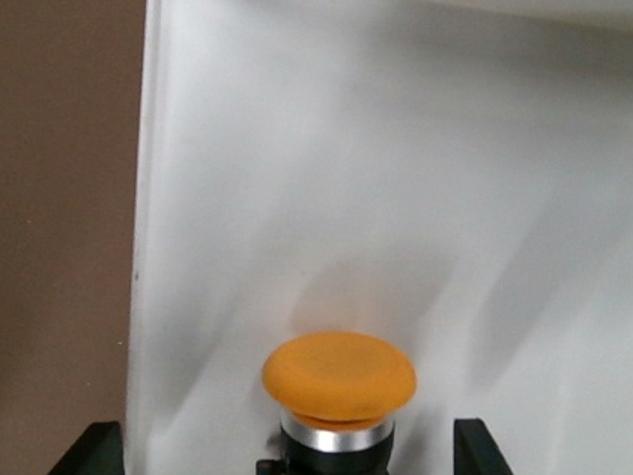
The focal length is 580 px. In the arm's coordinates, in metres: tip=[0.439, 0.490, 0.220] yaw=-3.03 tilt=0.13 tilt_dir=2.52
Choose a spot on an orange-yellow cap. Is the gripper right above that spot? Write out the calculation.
Orange-yellow cap: at (339, 379)
Where the gripper would land: (288, 432)
Offset right in the image ≈ 0.013 m
Offset up in the image ≈ 0.021 m
Image right, in the arm's axes = (cos(yaw), sin(yaw)) = (cos(-3.03), sin(-3.03)) = (-0.994, -0.111)
Image up, in the arm's axes = (-sin(yaw), cos(yaw)) = (0.111, -0.994)
Move = offset right × image right + offset up × image up = 0.013 × (-0.994, -0.111) + 0.021 × (0.111, -0.994) = (-0.011, -0.022) m
Goal = tip + move = (0.439, 0.490) + (-0.011, -0.022) = (0.428, 0.468) m
Length of the move = √((-0.011)² + (-0.022)²) = 0.025 m
Lined up (within 0.02 m)? 0.025 ≥ 0.02, so no
